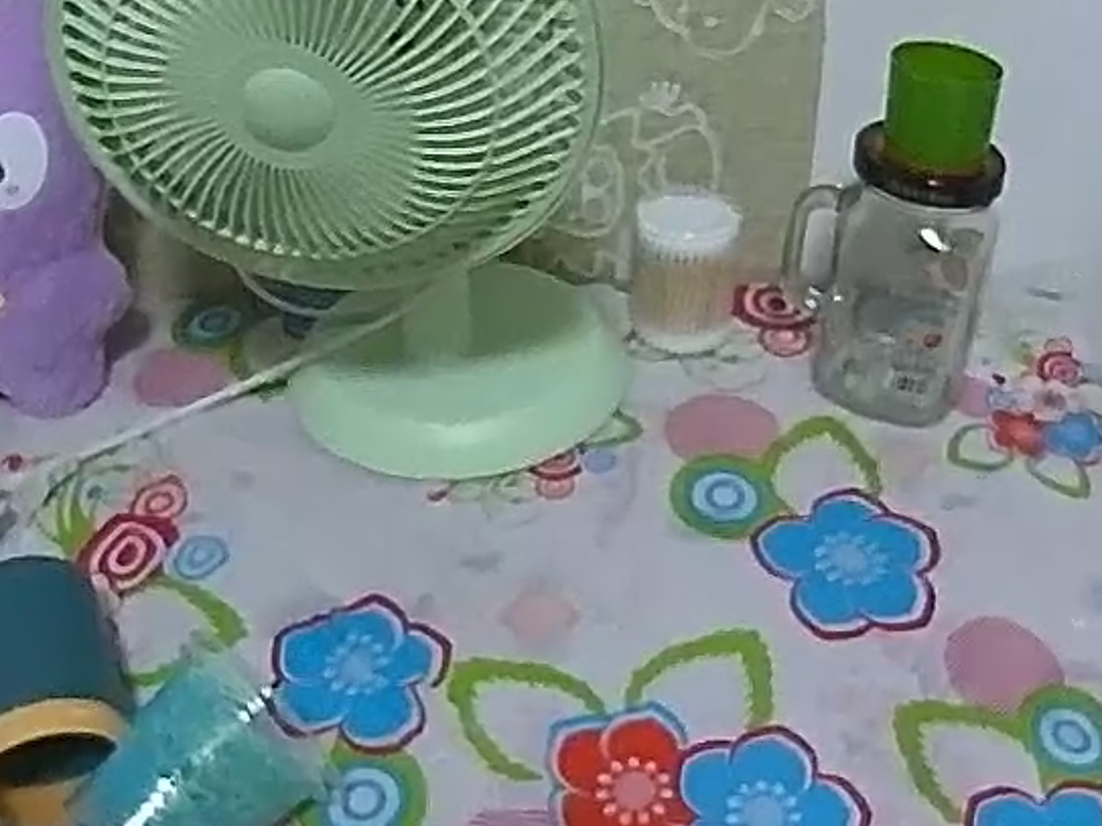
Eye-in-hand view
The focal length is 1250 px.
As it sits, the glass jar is 5 in tall.
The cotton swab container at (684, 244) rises 3 in from the tabletop.
